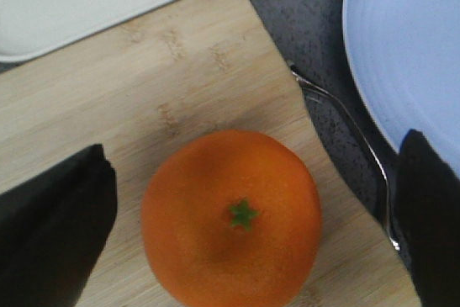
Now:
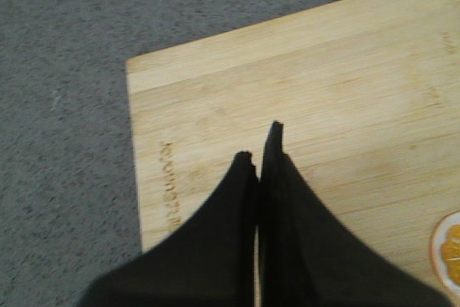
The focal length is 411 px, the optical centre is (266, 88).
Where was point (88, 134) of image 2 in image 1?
out of view
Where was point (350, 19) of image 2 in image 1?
[20, 104]
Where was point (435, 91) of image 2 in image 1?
hidden
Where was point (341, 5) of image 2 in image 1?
[5, 81]
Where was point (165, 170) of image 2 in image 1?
out of view
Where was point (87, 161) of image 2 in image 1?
out of view
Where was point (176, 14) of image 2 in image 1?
out of view
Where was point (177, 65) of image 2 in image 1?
out of view
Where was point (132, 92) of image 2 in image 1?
out of view
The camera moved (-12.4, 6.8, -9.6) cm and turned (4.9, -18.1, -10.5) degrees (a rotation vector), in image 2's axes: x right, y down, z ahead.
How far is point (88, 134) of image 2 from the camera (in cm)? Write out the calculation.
Match in image 1: out of view, so can't triangulate
Estimated depth ~ 35.8 cm
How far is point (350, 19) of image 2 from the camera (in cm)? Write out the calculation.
Match in image 1: (20, 104)
Lens distortion: small
Corrected for the turn = (20, 104) rotated by (-4.9, 18.1, 10.5) degrees = (170, 107)
Disparity in x = 170 - 350 = -180 px
Pixels from centre = 170 - 266 = -96 px
Depth = (focal length * move right - pixels from centre * move ahead) / disparity = (411 * (-12.4) - (-96) * (-9.6)) / (-180) = (-5096.4 - 921.6) / (-180) = -6018 / (-180) = 33.4 cm
